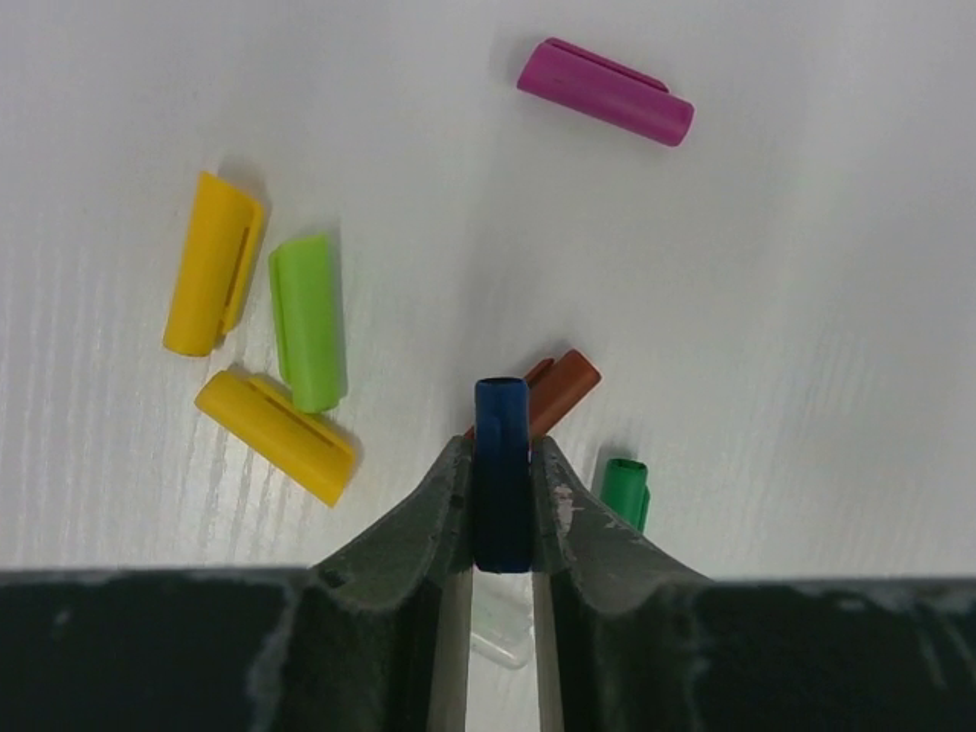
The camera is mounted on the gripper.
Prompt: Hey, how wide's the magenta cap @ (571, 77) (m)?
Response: Approximately 0.013 m.

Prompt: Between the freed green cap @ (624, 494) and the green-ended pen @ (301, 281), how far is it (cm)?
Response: Approximately 9.6 cm.

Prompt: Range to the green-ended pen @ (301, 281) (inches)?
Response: Approximately 6.0 in.

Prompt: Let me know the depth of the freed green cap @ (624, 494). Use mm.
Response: Approximately 171 mm.

